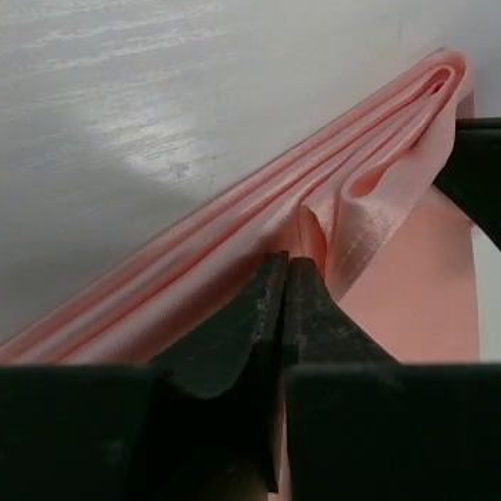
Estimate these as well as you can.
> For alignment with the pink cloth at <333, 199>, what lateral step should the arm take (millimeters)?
Compared with the fingertips, the pink cloth at <333, 199> sits off to the side by 12 millimeters to the right.
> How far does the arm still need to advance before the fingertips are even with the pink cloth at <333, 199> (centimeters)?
The along-axis distance from the fingertips to the pink cloth at <333, 199> works out to 1.3 centimeters.
